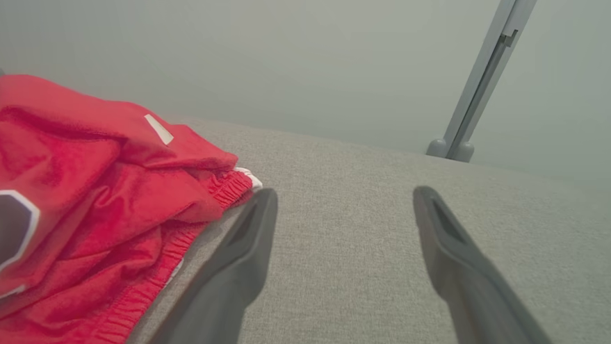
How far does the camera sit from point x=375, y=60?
That's 654 millimetres.

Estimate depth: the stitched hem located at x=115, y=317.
Depth: 184 millimetres.

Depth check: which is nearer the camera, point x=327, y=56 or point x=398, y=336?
Pretty sure it's point x=398, y=336.

